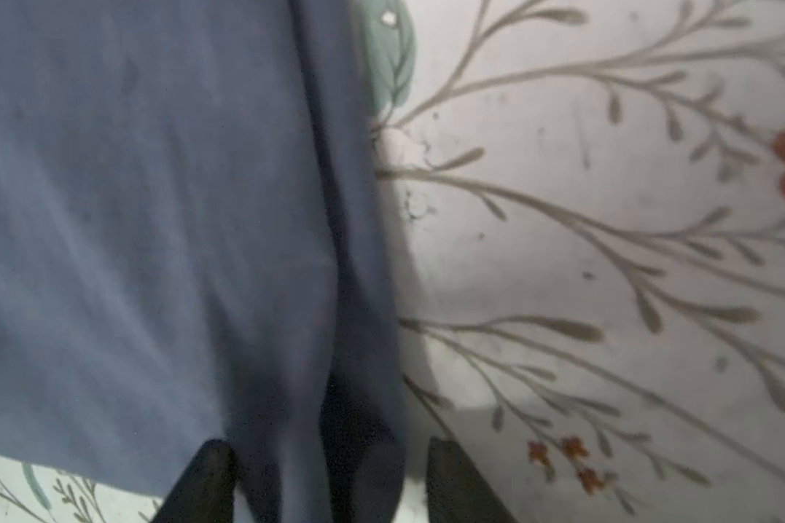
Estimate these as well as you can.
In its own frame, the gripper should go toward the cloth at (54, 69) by 58 mm left and 62 mm up.
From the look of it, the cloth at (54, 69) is 104 mm from the camera.
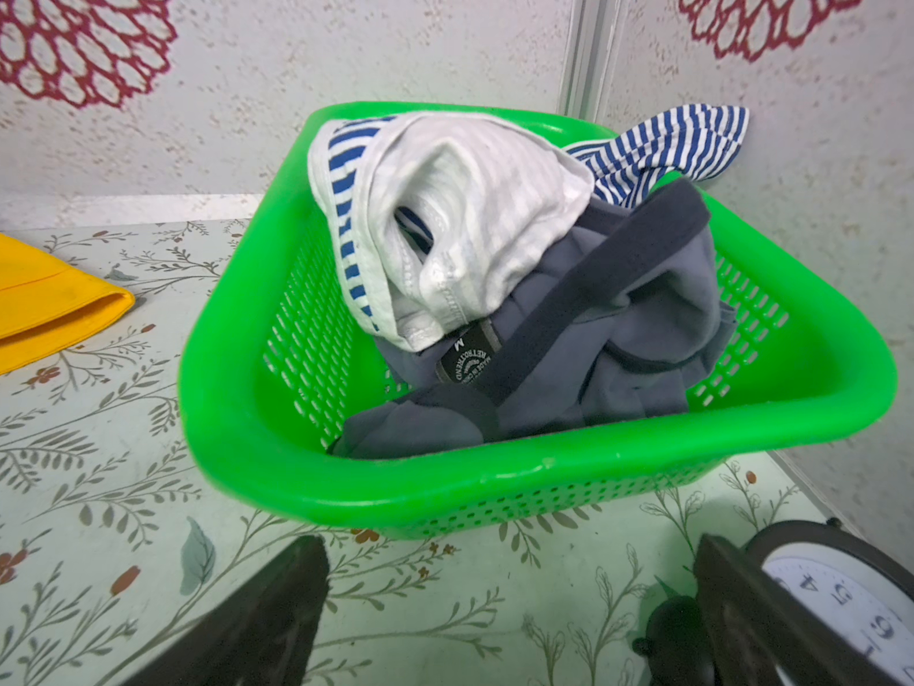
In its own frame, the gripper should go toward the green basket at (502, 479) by 2 mm left and 9 mm up.
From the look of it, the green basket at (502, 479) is 103 mm from the camera.
